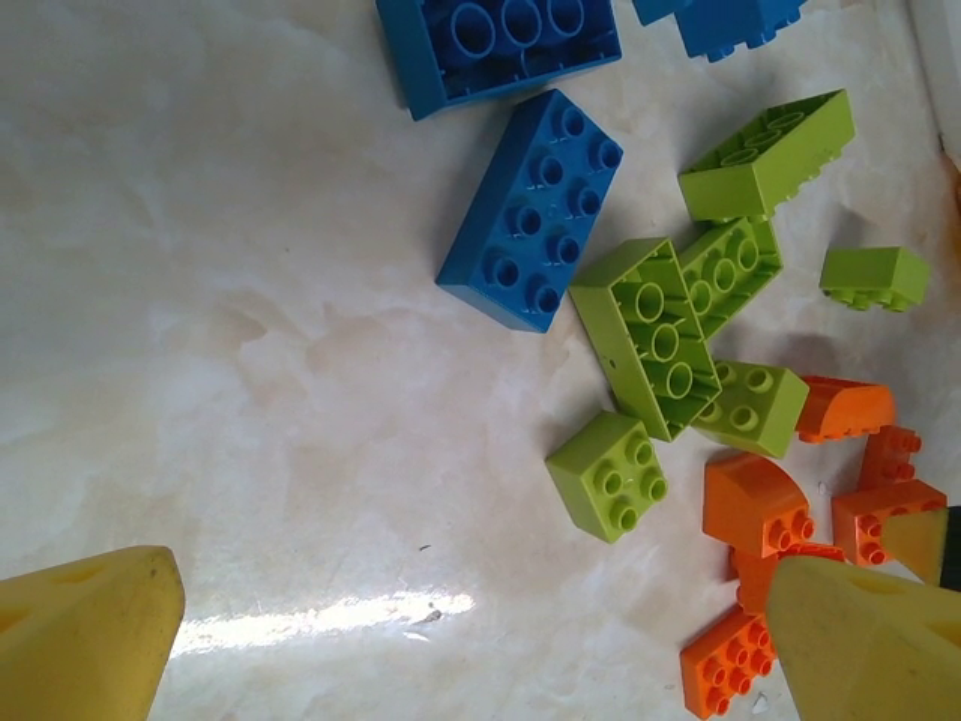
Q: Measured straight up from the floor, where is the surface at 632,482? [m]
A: 0.020 metres
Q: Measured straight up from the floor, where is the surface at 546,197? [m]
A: 0.019 metres
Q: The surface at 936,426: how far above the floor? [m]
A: 0.000 metres
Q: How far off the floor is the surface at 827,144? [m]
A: 0.031 metres
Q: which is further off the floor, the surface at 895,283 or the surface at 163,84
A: the surface at 895,283
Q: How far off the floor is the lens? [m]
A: 0.159 metres
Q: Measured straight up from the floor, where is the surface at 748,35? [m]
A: 0.025 metres
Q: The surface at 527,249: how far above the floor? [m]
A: 0.019 metres
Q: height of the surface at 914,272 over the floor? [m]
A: 0.032 metres
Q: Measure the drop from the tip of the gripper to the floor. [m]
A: 0.084 metres
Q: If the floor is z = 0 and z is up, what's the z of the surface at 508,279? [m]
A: 0.021 metres
